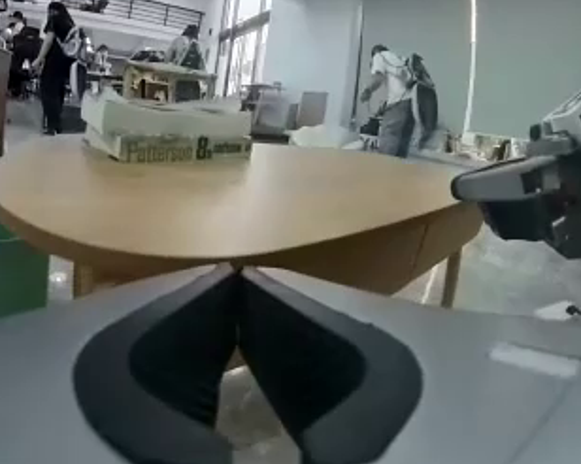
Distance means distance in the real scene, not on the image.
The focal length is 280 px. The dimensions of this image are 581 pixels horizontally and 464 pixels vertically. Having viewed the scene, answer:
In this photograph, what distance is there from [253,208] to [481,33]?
3789mm

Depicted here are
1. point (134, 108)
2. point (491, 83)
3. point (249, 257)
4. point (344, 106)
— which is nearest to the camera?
point (249, 257)

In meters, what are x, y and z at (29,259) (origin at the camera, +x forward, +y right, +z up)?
(0.393, -0.443, -0.086)

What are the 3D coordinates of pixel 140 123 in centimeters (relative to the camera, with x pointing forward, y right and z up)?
(31.9, -19.6, 13.3)

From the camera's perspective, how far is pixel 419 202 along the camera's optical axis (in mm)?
371

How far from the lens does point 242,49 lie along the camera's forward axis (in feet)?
16.875

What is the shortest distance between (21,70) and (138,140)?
497.4 centimetres

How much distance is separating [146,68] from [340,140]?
2.792 metres

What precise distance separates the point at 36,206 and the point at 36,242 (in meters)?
0.037

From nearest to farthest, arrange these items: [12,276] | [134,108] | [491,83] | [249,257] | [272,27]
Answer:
[249,257]
[134,108]
[12,276]
[491,83]
[272,27]

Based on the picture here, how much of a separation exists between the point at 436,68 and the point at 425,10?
824 mm

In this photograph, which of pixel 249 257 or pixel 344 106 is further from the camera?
pixel 344 106

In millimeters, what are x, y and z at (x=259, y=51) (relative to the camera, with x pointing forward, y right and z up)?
(5069, -550, 3695)

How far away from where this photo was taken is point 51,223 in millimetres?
145

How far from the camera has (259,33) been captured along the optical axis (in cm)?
489.7

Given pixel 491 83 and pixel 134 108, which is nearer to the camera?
pixel 134 108

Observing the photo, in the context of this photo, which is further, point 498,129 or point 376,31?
point 376,31

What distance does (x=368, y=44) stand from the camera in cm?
361.0

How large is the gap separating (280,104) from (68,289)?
5107mm

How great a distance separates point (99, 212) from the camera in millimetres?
180

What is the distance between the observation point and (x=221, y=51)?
209.65 inches

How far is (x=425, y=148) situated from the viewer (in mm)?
3247

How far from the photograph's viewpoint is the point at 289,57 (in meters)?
4.716
